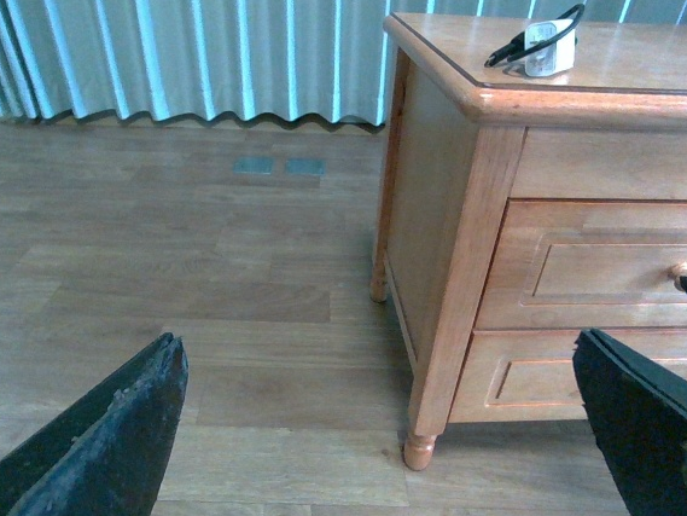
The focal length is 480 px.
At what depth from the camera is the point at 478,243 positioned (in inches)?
17.20

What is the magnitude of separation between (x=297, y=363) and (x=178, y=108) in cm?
147.9

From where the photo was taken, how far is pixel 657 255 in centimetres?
46.8

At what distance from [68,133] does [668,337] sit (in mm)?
2073

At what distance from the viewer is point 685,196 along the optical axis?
433mm

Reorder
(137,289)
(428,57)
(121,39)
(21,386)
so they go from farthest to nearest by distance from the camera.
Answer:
(121,39) → (137,289) → (21,386) → (428,57)

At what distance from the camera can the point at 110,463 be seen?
7.0 cm

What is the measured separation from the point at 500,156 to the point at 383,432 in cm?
48.9

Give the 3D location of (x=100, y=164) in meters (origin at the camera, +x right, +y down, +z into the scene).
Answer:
(-0.831, -0.318, 1.616)

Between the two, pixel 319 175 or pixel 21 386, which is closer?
pixel 21 386

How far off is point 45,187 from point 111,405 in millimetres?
1639

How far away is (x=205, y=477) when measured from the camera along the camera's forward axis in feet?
2.156

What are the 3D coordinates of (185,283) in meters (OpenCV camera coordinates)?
(-0.345, 0.055, 1.041)

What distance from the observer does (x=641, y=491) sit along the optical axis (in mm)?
83

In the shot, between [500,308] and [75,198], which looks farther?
[75,198]

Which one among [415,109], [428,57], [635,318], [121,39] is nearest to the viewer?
[428,57]

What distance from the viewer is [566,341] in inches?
20.69

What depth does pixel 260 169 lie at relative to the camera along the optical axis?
1.613 meters

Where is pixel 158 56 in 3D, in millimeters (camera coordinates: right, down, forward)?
(-708, -773, 1813)

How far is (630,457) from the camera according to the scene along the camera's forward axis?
0.278 feet

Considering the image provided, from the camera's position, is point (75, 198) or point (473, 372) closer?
point (473, 372)

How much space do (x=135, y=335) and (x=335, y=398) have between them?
1.319 feet

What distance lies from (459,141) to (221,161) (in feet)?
4.537
